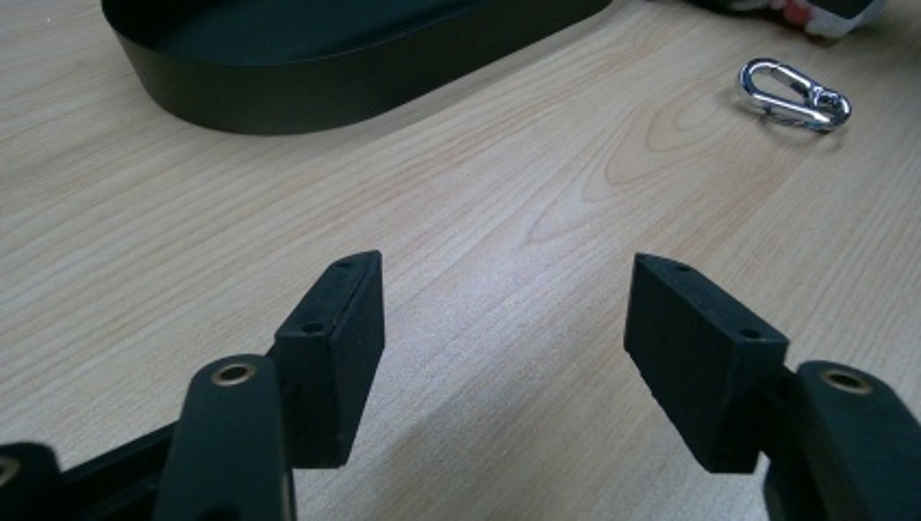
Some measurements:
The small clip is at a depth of 0.20 m.
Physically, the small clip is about 0.05 m in length.
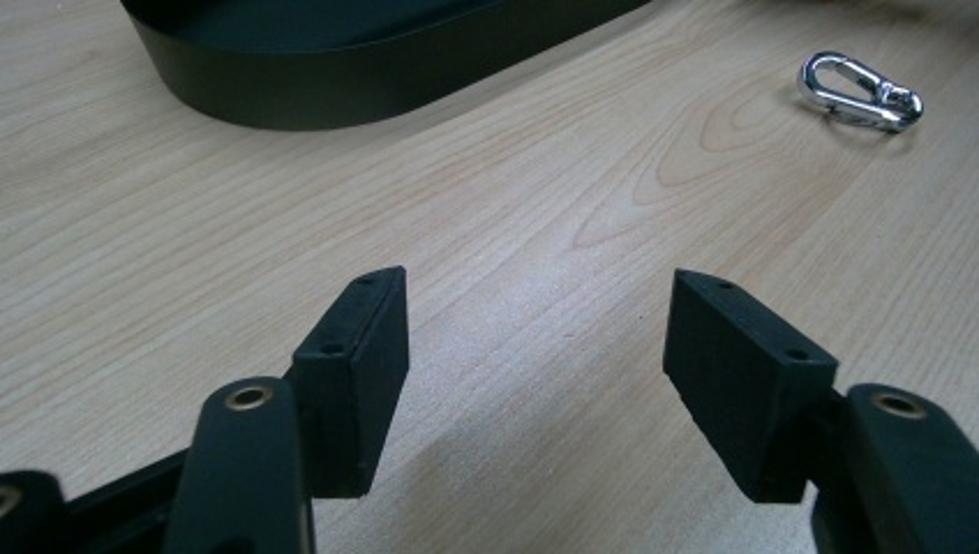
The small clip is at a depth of 0.20 m.
